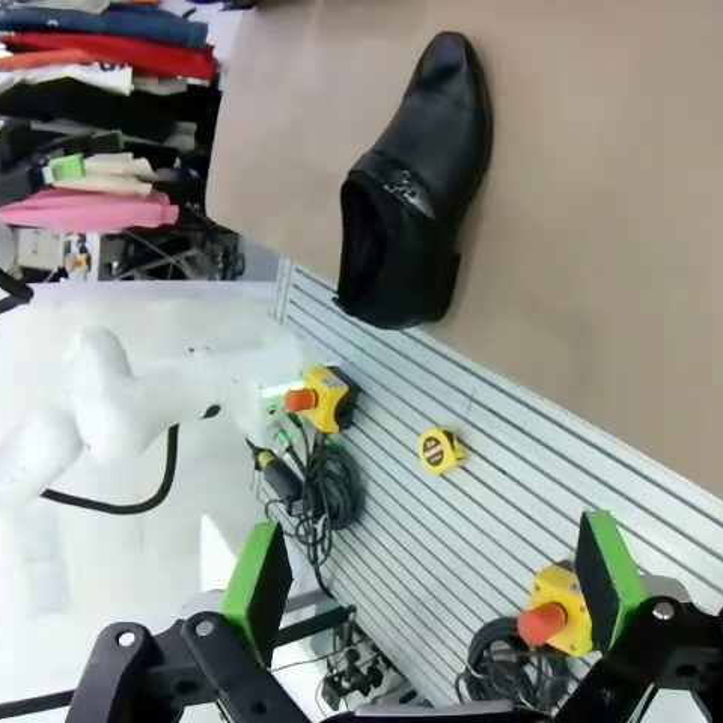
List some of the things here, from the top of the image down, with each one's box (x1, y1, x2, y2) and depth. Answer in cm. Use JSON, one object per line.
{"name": "black leather shoe", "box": [336, 32, 493, 328], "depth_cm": 42.3}
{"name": "white garment", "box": [84, 152, 157, 181], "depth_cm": 147.3}
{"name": "white garment", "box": [53, 173, 154, 196], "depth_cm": 150.3}
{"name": "yellow tape measure", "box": [419, 428, 465, 474], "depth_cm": 69.6}

